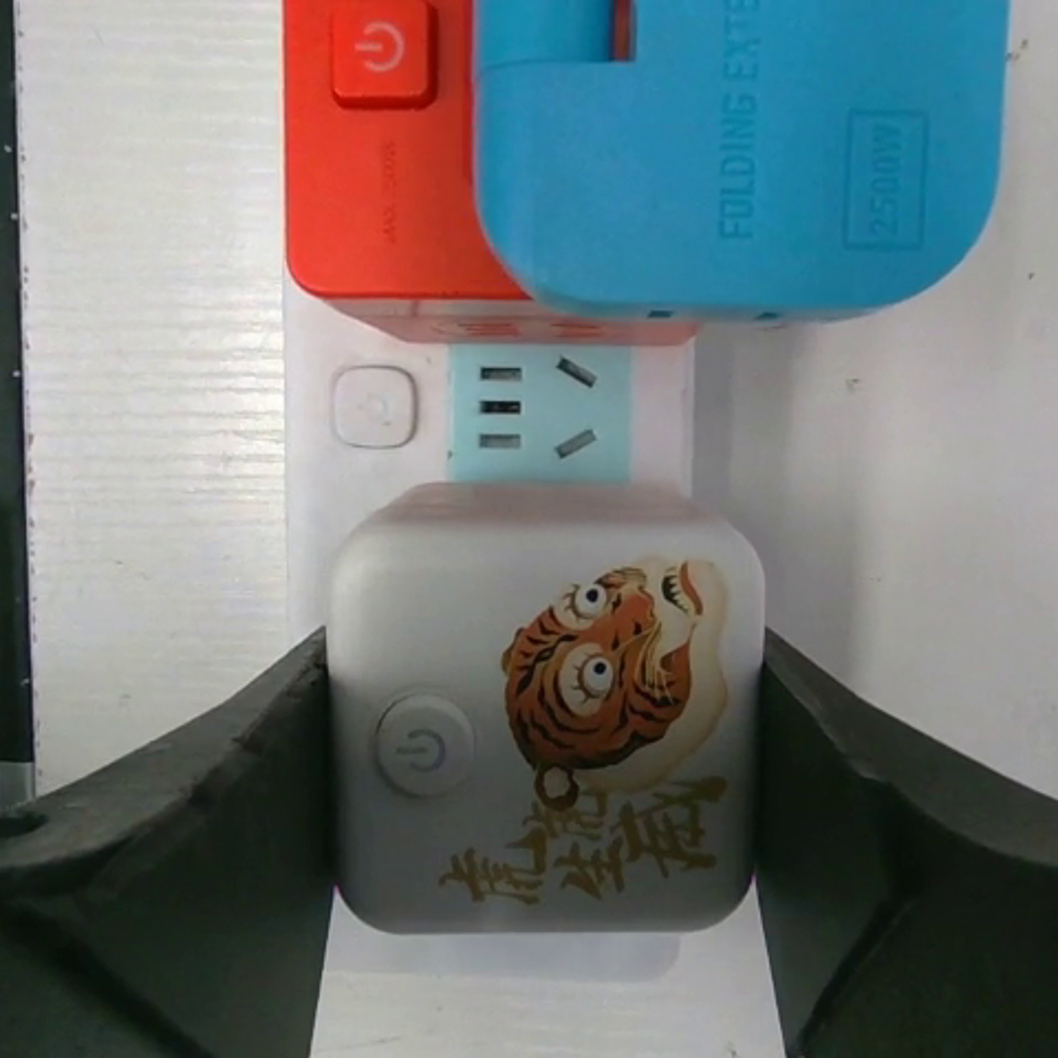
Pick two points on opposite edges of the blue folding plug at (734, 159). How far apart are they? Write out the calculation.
Physical span ≈ 5.4 cm
Edges: (477, 159), (997, 159)
Span in the image = 997 - 477 = 520 px
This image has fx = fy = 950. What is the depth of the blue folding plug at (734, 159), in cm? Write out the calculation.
Distance from the camera = focal length × physical span / span in the image = 950 × 5.4 / 520 = 9.9 cm
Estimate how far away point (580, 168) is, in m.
0.098
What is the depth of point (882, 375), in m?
0.201
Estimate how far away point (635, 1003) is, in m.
0.218
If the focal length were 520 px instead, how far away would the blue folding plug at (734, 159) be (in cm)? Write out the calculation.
Distance from the camera = focal length × physical span / span in the image = 520 × 5.4 / 520 = 5.4 cm
